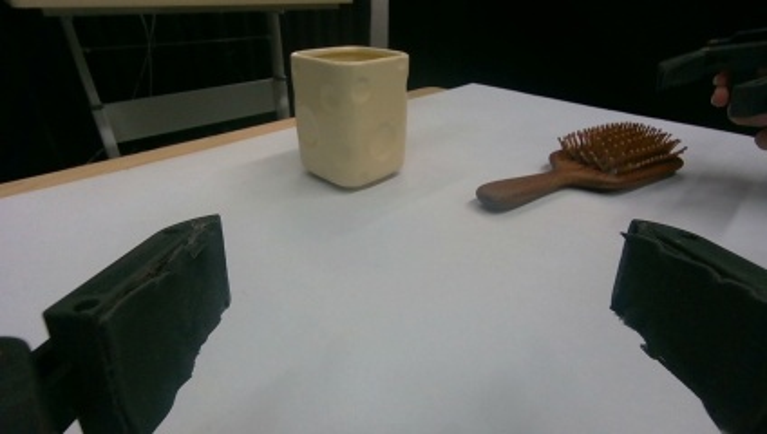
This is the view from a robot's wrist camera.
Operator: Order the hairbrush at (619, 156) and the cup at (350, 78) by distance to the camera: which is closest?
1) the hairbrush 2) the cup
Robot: 2) the cup
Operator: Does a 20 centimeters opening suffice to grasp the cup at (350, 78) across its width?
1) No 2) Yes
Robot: 2) Yes
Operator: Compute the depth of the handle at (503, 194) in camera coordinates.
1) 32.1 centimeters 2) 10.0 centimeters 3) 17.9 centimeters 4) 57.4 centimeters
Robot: 1) 32.1 centimeters
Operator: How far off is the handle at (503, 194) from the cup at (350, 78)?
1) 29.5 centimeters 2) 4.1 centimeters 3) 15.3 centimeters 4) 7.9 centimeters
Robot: 3) 15.3 centimeters
